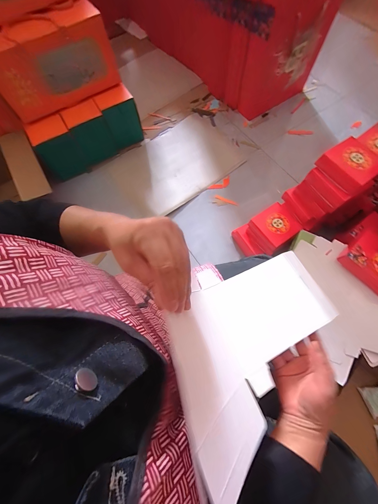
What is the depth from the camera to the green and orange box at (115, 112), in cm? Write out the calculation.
Opposite edges: (109, 89), (136, 144)
Real size parallel to the image plane ≈ 30.9 cm
Apparent size = √((136 - 109)² + (144 - 89)²) = 61 px
Focal length ≈ 210 px
Depth = focal length × real size / apparent size = 210 × 30.9 / 61 = 106.4 cm
